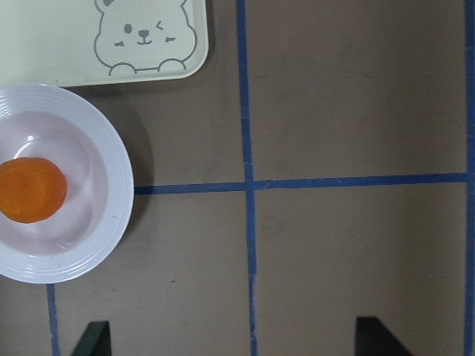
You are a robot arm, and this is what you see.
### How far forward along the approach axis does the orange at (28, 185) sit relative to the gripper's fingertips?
I'd say 24.9 cm.

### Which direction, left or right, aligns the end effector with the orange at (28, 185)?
The orange at (28, 185)? left.

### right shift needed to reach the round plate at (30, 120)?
no

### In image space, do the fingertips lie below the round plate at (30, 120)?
Yes.

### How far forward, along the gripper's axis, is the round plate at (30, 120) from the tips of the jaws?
Something like 30.2 cm.

